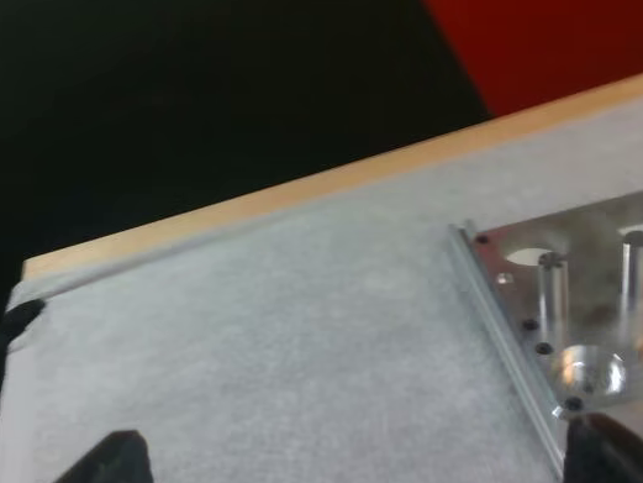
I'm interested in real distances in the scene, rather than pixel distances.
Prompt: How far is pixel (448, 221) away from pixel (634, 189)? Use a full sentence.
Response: The real-world distance between pixel (448, 221) and pixel (634, 189) is approximately 15.6 cm.

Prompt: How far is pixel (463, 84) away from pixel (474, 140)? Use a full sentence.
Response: The real-world distance between pixel (463, 84) and pixel (474, 140) is approximately 30.1 cm.

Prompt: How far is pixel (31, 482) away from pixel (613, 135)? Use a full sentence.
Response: The real-world distance between pixel (31, 482) and pixel (613, 135) is approximately 57.1 cm.

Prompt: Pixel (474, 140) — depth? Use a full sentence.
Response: Pixel (474, 140) sits 74.5 cm from the camera.

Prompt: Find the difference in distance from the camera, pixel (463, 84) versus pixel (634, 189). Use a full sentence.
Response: Taking pixel (634, 189) as the reference, pixel (463, 84) is farther away by 38.5 cm.

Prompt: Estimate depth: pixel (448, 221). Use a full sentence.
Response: Pixel (448, 221) is at a depth of 65.6 cm.

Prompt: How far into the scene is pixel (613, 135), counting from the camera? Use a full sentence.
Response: From the look of it, pixel (613, 135) is 70.2 cm from the camera.

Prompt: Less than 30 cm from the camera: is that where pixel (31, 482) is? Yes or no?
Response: no

